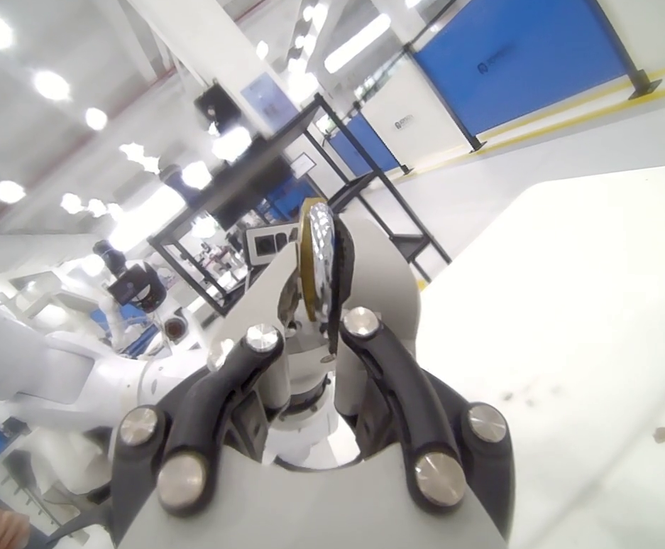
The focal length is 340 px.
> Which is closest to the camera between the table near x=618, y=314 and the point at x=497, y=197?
Should be the table near x=618, y=314.
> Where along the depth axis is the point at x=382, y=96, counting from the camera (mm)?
About 3786 millimeters.
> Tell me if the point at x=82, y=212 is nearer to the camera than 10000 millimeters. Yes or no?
yes
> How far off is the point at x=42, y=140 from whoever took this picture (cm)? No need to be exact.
Maybe 437 centimeters.
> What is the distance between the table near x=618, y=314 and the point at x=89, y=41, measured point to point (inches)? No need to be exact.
Looks like 208 inches.
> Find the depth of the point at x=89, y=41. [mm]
Roughly 3591 millimeters.
